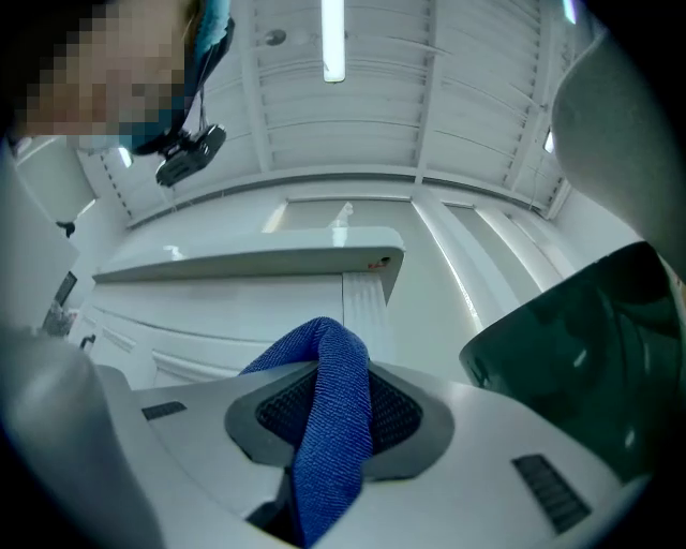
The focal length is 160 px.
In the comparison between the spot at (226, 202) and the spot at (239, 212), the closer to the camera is the spot at (239, 212).
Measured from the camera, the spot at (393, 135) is 5.1ft away.
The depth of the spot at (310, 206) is 5.8ft.
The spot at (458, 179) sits 5.7ft from the camera.
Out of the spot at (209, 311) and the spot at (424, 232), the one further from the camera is the spot at (424, 232).
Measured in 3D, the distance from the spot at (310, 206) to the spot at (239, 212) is 2.6ft.
